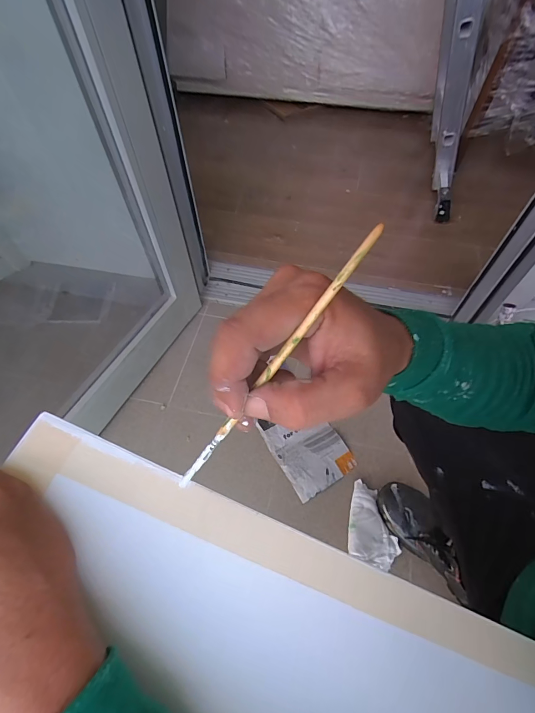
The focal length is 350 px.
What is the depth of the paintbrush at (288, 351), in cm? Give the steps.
Edges: (383, 225), (179, 486)
Actual size across the line of sight ~ 17.0 cm
Apparent size = sqrt((383 - 179)**2 + (486 - 225)**2) = 331 px
Depth = focal length * actual size / apparent size = 350 * 17.0 / 331 = 18.0 cm
